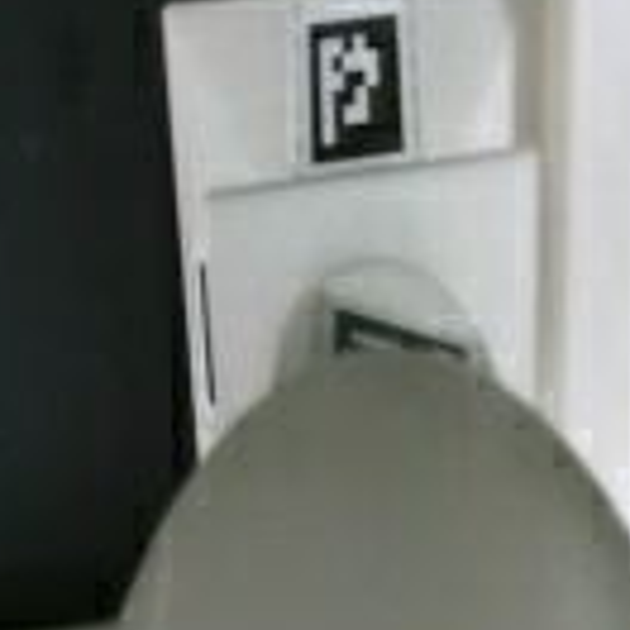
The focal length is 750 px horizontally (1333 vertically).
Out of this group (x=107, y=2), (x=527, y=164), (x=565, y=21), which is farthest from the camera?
(x=107, y=2)

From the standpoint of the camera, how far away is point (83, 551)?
203 millimetres

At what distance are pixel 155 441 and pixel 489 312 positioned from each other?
0.336 ft

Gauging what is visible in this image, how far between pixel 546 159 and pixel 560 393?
0.030m

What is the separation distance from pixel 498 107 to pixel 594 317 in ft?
0.111

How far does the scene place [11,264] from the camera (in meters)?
0.191

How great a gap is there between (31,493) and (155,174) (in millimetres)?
60

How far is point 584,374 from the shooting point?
0.164 metres

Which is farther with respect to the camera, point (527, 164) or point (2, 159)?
point (2, 159)

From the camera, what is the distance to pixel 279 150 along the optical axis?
0.553ft

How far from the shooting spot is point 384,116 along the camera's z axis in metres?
0.166

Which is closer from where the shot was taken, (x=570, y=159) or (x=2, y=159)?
(x=570, y=159)

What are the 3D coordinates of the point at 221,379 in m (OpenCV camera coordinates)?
(-0.016, 0.006, 0.129)

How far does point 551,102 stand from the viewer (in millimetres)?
165

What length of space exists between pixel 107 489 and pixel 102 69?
61mm

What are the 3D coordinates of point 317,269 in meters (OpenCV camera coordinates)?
(0.000, -0.004, 0.126)

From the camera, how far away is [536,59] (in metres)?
0.172

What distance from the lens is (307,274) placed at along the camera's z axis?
126 millimetres

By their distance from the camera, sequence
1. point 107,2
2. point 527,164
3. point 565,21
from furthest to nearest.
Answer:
point 107,2
point 565,21
point 527,164

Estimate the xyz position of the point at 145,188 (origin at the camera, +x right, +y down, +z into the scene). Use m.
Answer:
(-0.042, -0.017, 0.188)

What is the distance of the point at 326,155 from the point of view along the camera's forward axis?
0.165m

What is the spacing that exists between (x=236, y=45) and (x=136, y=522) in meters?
0.078

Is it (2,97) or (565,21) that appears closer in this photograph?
(565,21)
